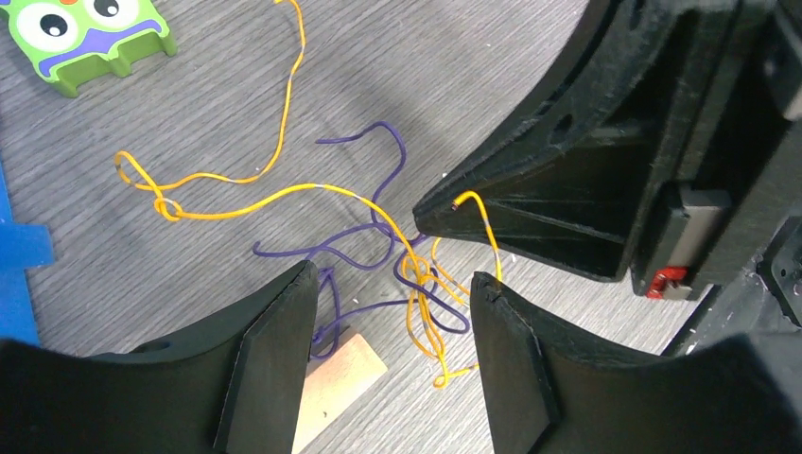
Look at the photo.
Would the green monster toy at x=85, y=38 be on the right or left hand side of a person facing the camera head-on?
Right.
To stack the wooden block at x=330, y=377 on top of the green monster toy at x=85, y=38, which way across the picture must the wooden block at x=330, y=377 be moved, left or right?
Left.
